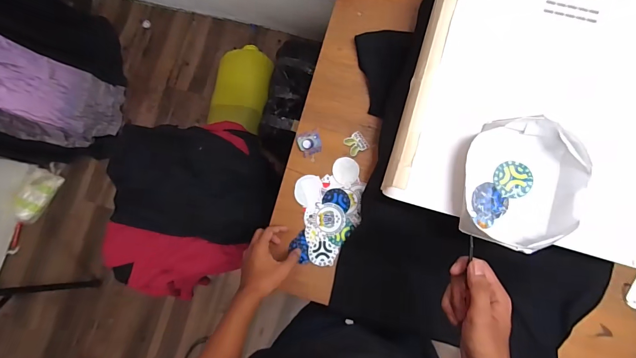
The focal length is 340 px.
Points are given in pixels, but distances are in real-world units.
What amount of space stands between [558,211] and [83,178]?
1.77 m

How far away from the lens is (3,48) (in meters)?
1.32

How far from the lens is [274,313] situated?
55.44 inches

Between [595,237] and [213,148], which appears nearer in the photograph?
[595,237]

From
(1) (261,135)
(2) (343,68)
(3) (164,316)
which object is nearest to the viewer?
(2) (343,68)

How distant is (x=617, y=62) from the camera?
1.750 ft

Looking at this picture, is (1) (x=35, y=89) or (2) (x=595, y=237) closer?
(2) (x=595, y=237)

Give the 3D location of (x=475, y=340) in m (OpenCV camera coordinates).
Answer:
(0.174, 0.179, 0.371)

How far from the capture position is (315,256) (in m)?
0.68

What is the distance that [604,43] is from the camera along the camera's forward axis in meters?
0.54

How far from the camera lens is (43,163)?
1.52m

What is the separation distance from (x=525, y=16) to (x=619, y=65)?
0.546 feet

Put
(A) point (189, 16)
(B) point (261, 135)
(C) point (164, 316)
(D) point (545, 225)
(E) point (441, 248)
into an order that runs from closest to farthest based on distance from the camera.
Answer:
(D) point (545, 225), (E) point (441, 248), (B) point (261, 135), (C) point (164, 316), (A) point (189, 16)

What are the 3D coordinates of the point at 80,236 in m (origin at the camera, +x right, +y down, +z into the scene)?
(-1.069, 0.258, 1.512)

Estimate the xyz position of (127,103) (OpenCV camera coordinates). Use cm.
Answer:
(-90.9, -36.0, 160.3)

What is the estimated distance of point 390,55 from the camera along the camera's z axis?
2.278ft

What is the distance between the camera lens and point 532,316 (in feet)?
2.10

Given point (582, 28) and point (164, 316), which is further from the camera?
point (164, 316)

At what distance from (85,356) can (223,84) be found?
1.33 m

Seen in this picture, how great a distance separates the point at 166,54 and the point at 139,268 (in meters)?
1.15

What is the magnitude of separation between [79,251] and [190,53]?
41.48 inches

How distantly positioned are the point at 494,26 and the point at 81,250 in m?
1.77

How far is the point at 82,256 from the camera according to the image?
4.995 feet
